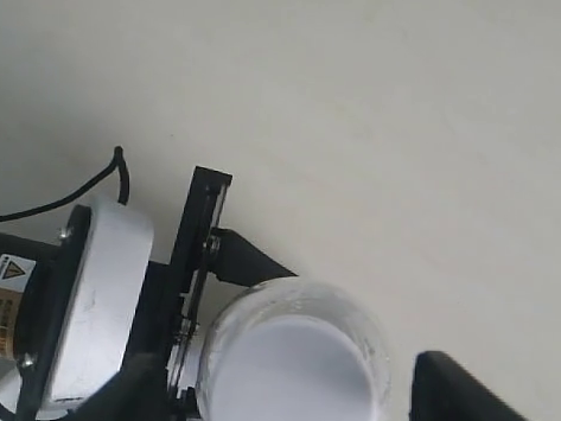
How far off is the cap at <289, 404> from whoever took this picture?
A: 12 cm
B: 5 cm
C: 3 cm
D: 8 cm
A
